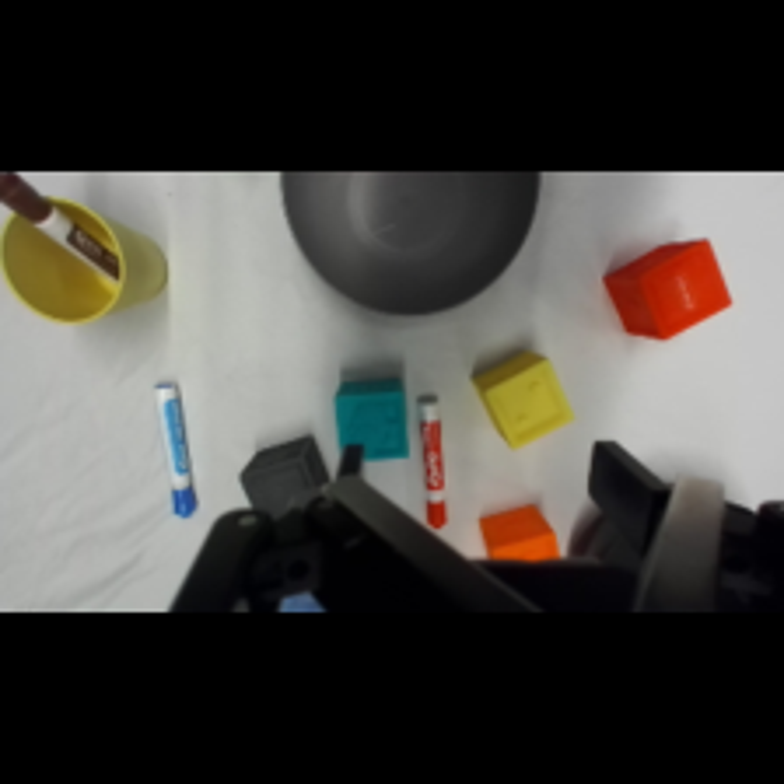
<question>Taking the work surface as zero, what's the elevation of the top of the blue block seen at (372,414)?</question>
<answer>0.050m</answer>
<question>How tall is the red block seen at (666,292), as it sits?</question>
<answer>0.054m</answer>
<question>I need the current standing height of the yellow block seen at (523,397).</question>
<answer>0.051m</answer>
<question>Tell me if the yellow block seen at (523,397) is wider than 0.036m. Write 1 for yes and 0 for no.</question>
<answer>1</answer>
